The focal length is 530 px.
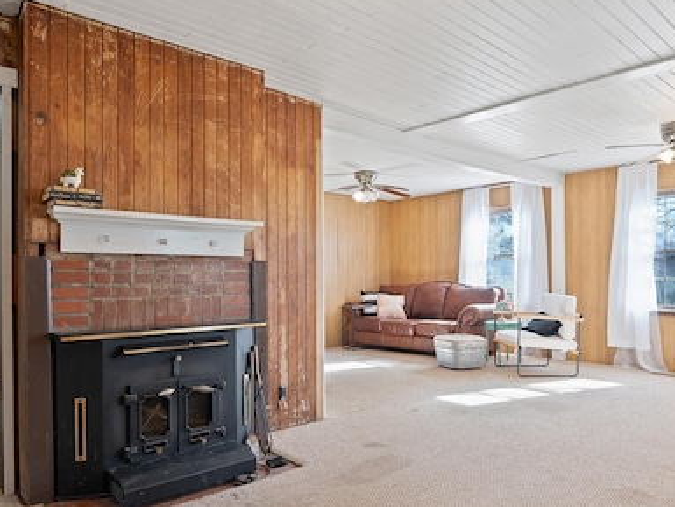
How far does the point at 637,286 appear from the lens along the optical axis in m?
6.40

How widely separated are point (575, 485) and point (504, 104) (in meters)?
2.87

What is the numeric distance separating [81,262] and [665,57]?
367 cm

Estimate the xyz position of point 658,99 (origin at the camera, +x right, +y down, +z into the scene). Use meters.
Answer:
(2.48, -1.19, 4.22)

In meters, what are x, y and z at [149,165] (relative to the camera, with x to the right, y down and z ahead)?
(-1.09, -0.50, 3.07)

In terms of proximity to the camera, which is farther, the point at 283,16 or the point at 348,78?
the point at 348,78

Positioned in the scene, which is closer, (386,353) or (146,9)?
(146,9)

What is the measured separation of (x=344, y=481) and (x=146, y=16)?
107 inches

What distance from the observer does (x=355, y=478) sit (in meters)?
2.88

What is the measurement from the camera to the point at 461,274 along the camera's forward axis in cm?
831

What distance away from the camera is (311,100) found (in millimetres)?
4147

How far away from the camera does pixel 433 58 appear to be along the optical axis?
11.4ft

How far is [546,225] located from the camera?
24.8ft

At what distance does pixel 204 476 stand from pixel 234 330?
844 millimetres

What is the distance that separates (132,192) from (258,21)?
1.17 metres

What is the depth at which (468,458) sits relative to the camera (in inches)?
126

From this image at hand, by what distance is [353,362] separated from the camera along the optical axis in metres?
6.91

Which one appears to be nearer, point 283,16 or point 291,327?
point 283,16

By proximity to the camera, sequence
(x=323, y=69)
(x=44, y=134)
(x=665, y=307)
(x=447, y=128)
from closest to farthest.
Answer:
(x=44, y=134) < (x=323, y=69) < (x=447, y=128) < (x=665, y=307)

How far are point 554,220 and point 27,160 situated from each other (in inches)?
256

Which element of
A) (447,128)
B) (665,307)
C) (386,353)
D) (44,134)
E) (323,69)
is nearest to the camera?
(44,134)

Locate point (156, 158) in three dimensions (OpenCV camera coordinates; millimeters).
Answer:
(-1060, -550, 3097)

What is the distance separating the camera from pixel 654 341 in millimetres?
6253
